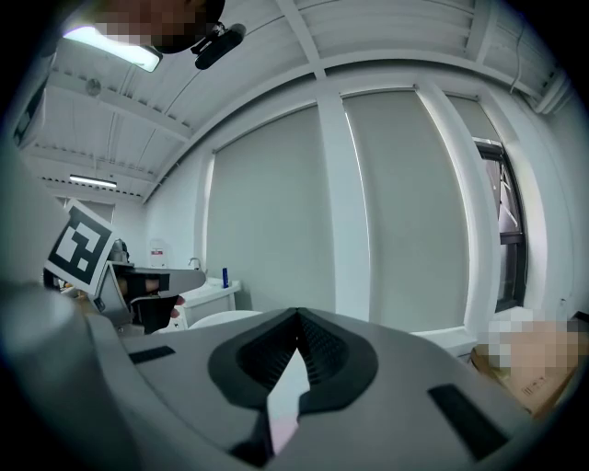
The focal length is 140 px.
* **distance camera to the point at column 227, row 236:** 139.9 cm
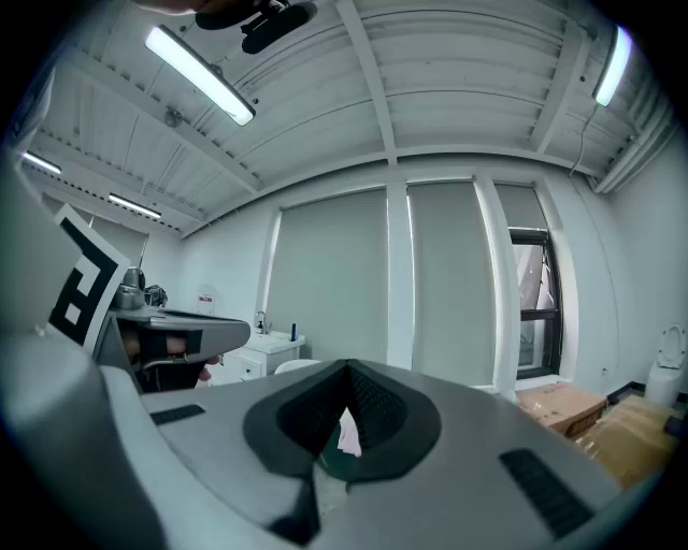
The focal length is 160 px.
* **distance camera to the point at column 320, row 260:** 181.9 cm
